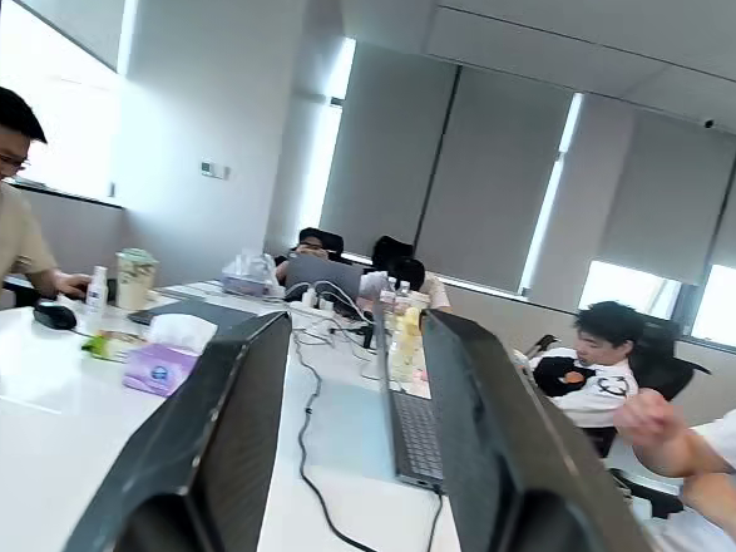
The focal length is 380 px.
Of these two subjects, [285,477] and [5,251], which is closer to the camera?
[285,477]

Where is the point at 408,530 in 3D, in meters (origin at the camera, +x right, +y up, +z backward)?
(0.048, -0.305, -0.443)

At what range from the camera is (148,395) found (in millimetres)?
600

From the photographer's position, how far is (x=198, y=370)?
6.7cm

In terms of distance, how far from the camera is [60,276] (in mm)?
1078

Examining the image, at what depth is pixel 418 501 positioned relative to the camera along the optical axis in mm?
505

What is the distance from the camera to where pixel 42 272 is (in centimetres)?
106.2

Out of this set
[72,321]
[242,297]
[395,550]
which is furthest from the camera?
[242,297]

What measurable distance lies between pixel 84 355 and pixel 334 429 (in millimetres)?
479

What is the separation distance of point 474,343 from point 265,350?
0.140ft

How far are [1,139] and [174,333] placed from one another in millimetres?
680

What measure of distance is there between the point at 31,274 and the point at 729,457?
1.688m

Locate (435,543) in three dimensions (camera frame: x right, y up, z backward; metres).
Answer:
(0.079, -0.314, -0.432)

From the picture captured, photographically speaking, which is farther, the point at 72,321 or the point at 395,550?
the point at 72,321

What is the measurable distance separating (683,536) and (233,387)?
1.032 metres

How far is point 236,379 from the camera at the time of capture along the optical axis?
65 mm

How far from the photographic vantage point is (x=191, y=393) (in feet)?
0.204

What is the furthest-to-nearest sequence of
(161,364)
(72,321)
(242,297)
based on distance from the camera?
(242,297)
(72,321)
(161,364)

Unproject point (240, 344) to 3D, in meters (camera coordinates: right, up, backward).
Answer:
(-0.024, -0.013, -0.071)

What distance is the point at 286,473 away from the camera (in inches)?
19.47

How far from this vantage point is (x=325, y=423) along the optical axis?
66.5cm

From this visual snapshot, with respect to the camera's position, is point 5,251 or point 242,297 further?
point 242,297

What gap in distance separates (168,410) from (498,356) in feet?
0.188
